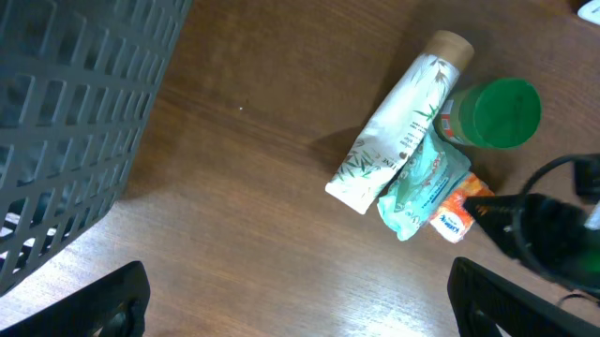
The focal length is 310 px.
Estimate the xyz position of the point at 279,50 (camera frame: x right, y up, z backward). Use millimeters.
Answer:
(-24, 135, -344)

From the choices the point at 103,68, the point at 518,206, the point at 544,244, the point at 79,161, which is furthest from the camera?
the point at 518,206

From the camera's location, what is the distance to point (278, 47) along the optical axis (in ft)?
1.13

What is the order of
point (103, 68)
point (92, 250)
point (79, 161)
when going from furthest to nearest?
point (92, 250) > point (79, 161) > point (103, 68)

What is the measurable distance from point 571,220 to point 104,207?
1.460 ft

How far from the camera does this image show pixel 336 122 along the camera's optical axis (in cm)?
35.9

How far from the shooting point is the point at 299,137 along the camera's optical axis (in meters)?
0.36

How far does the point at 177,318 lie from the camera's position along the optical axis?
389mm

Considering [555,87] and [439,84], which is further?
[555,87]

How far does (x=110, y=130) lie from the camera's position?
0.838 ft

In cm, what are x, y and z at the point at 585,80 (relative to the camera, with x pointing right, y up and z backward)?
(34.0, 10.6, -36.0)

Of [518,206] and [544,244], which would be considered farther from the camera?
[518,206]

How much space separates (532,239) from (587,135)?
207 mm

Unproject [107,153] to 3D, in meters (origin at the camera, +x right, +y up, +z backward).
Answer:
(-0.172, 0.014, -0.268)

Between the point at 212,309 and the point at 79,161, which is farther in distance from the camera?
the point at 212,309

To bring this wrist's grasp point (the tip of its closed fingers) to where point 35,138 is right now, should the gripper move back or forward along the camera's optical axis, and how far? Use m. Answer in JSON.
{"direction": "forward", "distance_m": 0.070}

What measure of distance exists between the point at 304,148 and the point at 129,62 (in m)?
0.20

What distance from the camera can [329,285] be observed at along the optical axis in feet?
1.28

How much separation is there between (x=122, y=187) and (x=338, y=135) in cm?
26.0

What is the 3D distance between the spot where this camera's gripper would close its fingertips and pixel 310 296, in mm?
323

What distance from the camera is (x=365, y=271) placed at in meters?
0.39

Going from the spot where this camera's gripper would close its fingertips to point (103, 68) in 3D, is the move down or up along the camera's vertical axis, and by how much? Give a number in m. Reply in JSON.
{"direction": "up", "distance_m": 0.101}

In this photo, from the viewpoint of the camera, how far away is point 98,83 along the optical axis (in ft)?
0.67

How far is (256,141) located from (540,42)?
352 millimetres

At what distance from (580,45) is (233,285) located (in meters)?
0.51

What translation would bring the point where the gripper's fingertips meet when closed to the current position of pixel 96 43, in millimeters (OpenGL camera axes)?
(-124, 111, -89)

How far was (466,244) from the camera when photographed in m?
0.39
